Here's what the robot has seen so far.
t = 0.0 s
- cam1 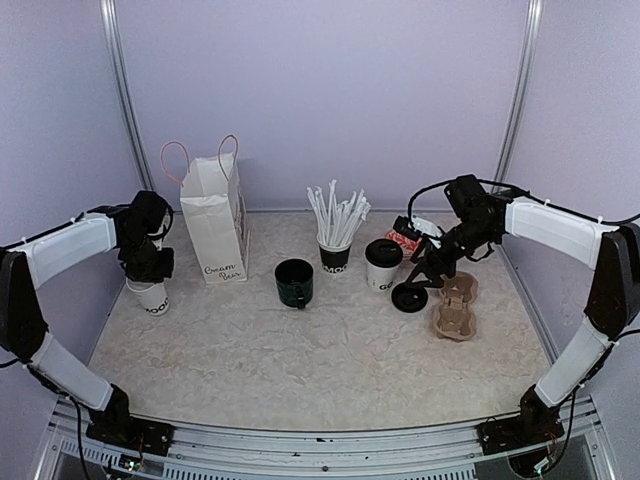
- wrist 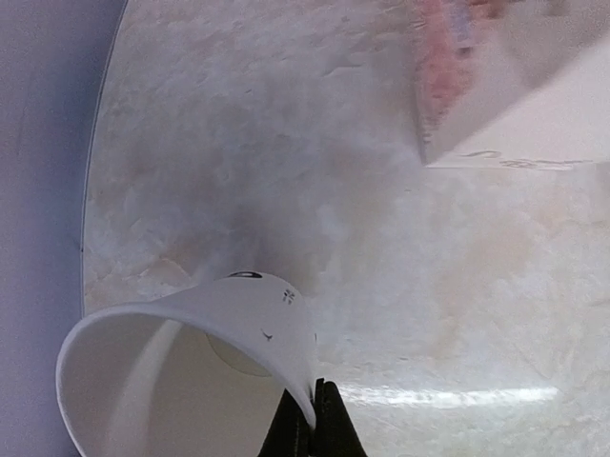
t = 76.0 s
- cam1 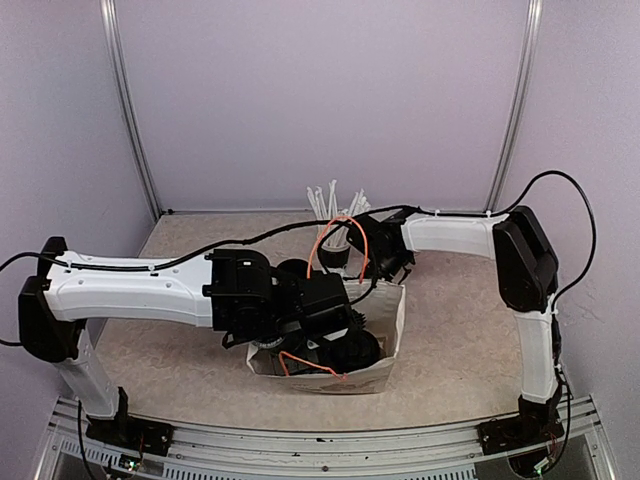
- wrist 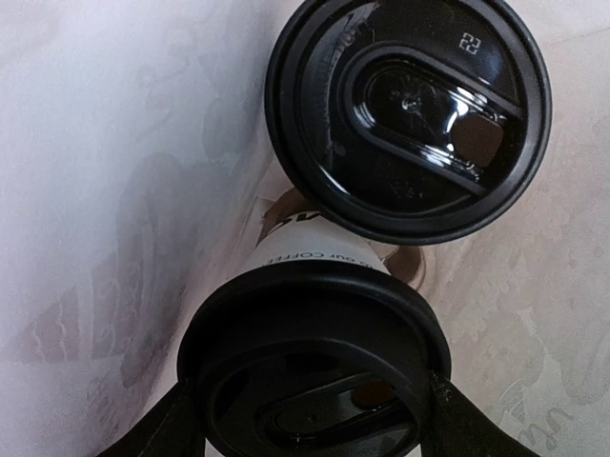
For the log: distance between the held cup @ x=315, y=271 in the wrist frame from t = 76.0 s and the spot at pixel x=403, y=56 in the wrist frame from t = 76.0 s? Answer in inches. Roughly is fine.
~3 inches

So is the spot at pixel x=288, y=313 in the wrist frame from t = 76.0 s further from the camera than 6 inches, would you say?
nope

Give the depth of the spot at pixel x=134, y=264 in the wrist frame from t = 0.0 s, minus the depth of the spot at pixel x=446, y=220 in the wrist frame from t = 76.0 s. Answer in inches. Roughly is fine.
5 inches

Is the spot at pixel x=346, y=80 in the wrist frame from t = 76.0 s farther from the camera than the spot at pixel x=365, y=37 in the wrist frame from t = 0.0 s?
nope

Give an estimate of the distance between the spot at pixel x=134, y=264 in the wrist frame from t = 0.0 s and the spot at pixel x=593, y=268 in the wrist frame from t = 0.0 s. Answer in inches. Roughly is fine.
~14 inches

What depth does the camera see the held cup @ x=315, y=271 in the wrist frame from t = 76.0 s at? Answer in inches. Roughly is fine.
~3 inches

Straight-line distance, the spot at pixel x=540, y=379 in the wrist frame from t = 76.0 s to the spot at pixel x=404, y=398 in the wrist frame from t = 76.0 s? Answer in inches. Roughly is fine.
~8 inches

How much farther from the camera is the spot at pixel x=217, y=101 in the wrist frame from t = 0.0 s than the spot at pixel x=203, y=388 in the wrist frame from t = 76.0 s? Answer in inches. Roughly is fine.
6 inches

